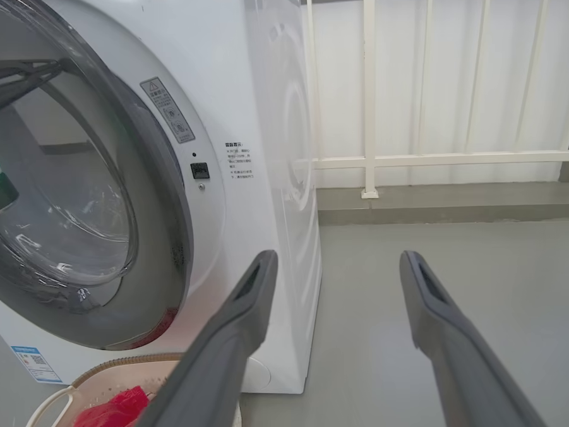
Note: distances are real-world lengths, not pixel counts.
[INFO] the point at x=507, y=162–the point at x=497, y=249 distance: 46.0 cm
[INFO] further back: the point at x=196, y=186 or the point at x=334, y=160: the point at x=334, y=160
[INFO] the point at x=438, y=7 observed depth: 113.5 cm
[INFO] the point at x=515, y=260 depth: 92.5 cm
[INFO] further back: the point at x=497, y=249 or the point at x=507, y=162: the point at x=507, y=162
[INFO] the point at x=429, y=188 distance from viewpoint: 139.1 cm
